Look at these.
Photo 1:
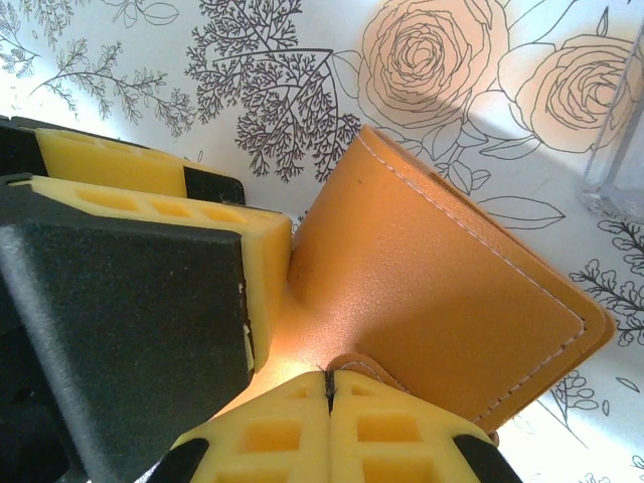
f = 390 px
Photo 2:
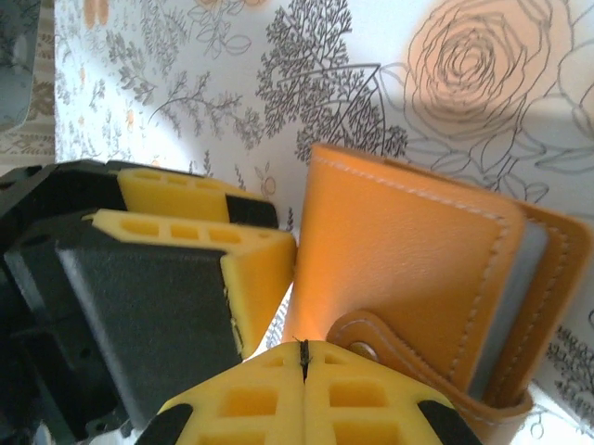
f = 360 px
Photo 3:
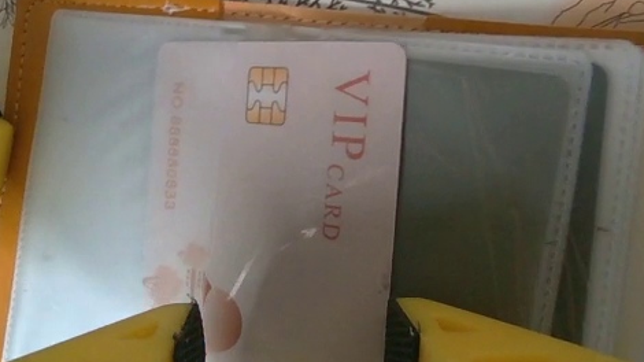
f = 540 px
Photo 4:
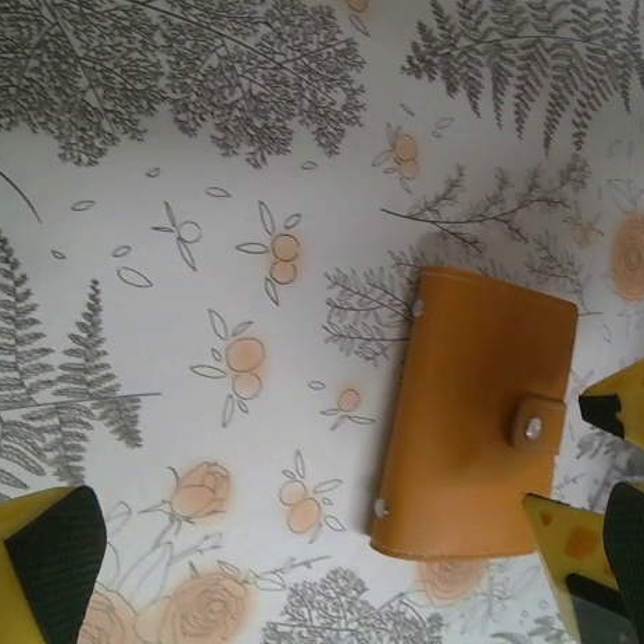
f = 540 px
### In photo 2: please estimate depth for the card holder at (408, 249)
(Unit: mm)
79 mm

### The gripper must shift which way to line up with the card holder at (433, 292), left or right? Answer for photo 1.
right

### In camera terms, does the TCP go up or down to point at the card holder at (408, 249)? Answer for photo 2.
up

